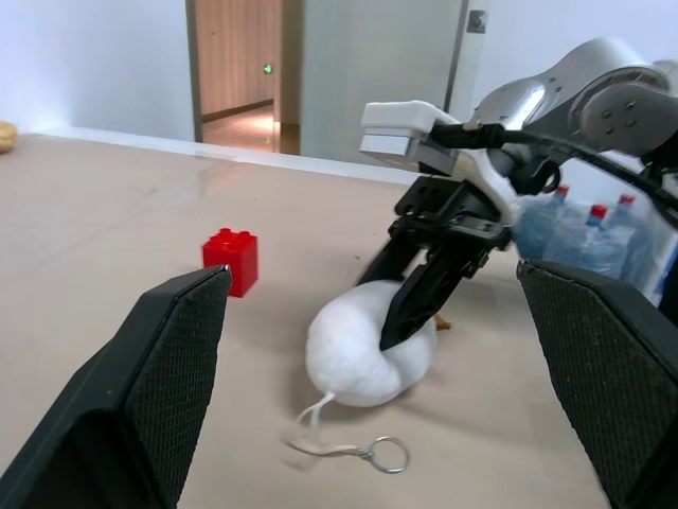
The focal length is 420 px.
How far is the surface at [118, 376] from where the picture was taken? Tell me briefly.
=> About 6 centimeters.
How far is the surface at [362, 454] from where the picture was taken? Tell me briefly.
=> 19 centimeters.
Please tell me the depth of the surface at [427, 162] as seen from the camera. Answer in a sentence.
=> It's about 21 centimeters away.
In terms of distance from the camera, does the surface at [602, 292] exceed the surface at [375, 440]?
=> Nope
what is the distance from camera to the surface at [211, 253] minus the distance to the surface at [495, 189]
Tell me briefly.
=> 6 centimeters farther.
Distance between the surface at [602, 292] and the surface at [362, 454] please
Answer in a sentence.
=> It's about 15 centimeters.
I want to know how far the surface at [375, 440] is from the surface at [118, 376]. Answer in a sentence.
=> It comes to 17 centimeters.
